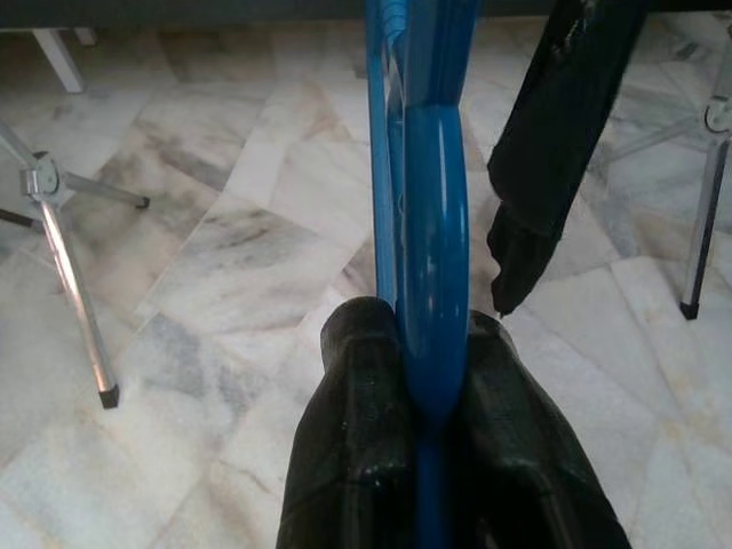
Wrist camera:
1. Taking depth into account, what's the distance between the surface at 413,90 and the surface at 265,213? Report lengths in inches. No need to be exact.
approx 39 inches
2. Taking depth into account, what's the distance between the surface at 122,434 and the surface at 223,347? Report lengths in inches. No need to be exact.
approx 8 inches
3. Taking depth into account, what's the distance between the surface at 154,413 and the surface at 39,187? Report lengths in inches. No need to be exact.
approx 16 inches
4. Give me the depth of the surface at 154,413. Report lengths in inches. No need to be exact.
It's about 31 inches away.
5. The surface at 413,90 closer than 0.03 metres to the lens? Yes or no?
No
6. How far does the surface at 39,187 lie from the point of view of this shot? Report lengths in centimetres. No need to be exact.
67 centimetres from the camera.
